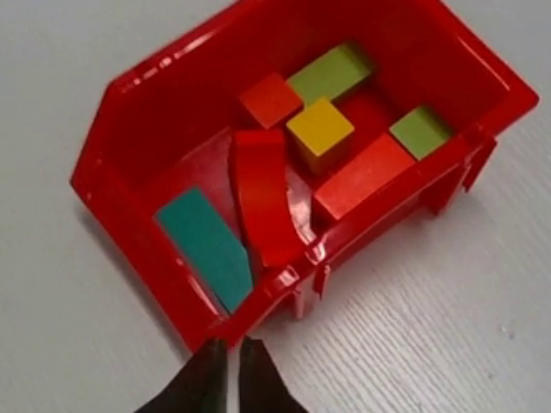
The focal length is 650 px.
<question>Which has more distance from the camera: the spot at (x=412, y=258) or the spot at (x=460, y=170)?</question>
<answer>spot at (x=412, y=258)</answer>
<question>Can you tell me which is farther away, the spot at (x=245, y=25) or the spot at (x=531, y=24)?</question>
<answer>spot at (x=531, y=24)</answer>
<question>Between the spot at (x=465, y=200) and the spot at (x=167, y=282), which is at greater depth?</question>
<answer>spot at (x=465, y=200)</answer>
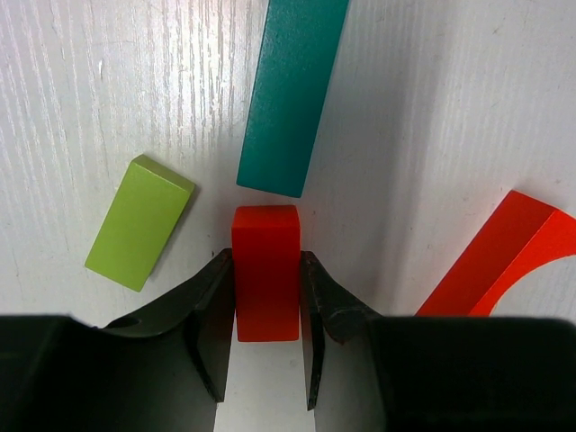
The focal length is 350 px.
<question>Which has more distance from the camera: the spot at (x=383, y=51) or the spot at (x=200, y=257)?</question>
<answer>spot at (x=200, y=257)</answer>
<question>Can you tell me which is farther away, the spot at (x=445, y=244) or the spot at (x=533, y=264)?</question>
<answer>spot at (x=445, y=244)</answer>
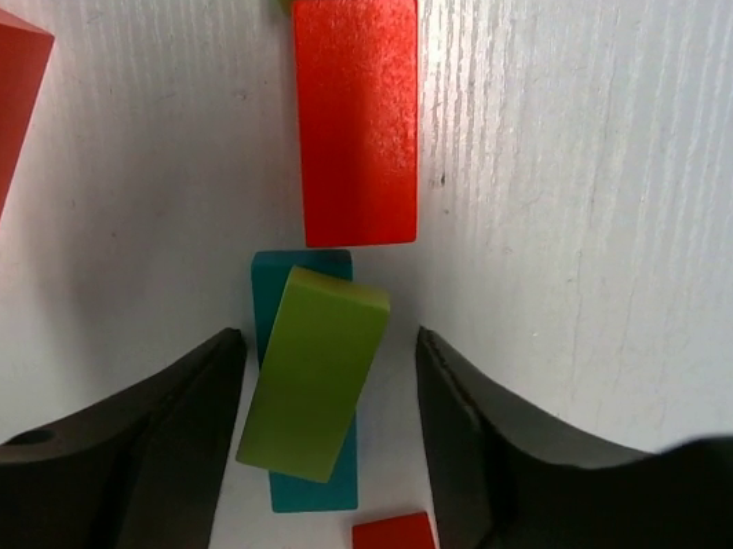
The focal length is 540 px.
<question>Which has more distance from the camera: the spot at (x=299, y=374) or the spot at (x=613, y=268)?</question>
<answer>spot at (x=613, y=268)</answer>
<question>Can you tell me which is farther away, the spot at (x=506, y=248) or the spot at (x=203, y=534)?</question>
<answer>spot at (x=506, y=248)</answer>
